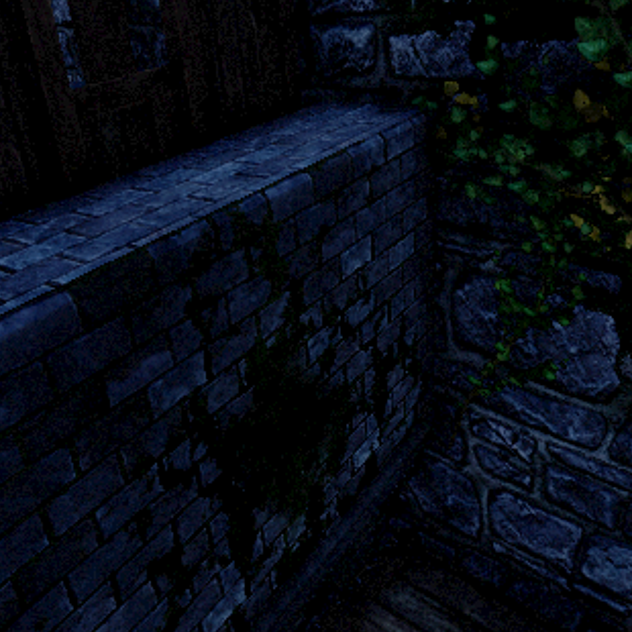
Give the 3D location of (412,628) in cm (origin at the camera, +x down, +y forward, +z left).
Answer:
(254, 546, -76)

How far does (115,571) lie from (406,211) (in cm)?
279

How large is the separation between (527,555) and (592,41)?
13.3 feet

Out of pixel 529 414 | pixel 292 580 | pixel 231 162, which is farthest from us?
pixel 529 414

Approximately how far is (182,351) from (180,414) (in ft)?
0.99

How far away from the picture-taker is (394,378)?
478 cm

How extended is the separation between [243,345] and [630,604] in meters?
3.89

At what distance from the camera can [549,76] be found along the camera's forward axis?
152 inches

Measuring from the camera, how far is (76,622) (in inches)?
105

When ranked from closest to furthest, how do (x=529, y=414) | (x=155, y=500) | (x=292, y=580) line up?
(x=155, y=500) → (x=292, y=580) → (x=529, y=414)

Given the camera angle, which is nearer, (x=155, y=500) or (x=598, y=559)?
(x=155, y=500)

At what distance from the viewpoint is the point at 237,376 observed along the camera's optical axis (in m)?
3.21

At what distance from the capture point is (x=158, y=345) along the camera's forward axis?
2.70 m

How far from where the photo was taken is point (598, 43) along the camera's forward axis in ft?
11.4

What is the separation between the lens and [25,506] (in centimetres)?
232

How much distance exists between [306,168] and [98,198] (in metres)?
1.07

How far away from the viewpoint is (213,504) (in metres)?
3.28

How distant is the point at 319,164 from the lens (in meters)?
3.45

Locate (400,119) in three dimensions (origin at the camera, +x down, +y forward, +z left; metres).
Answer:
(-1.26, 4.15, -0.52)

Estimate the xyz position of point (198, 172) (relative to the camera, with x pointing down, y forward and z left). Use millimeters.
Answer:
(-779, 3451, 642)

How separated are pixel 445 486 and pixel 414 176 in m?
2.91
